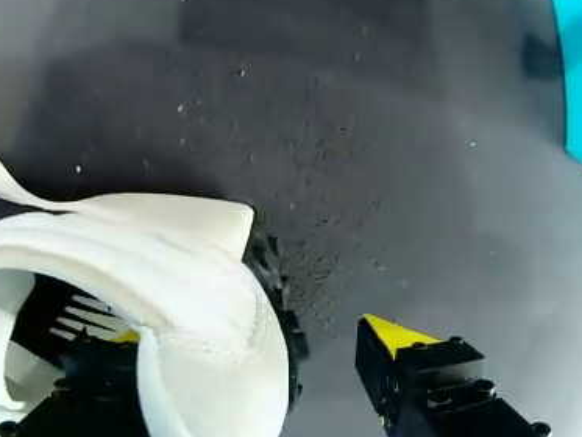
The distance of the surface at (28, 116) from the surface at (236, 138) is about 5 inches.
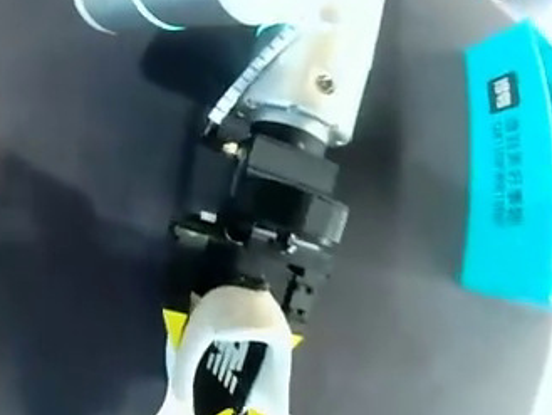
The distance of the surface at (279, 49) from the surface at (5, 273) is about 12 inches.
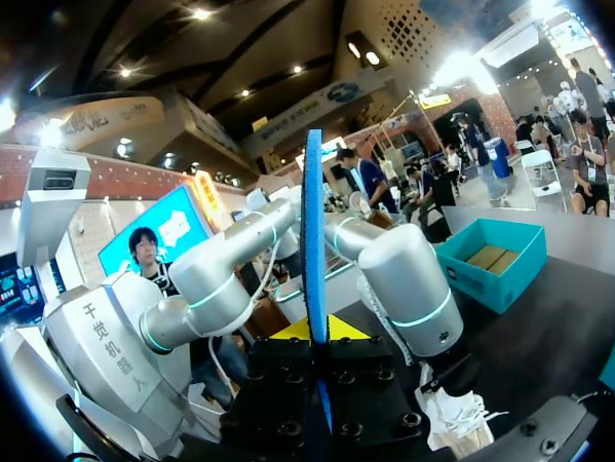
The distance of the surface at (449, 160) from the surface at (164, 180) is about 249 inches.
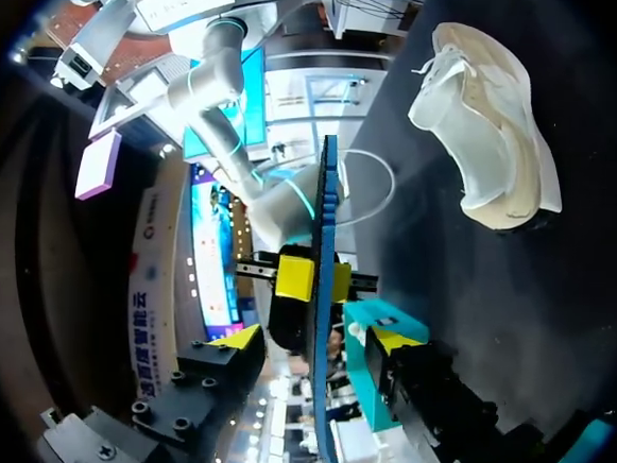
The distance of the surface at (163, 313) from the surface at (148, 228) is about 83 inches.
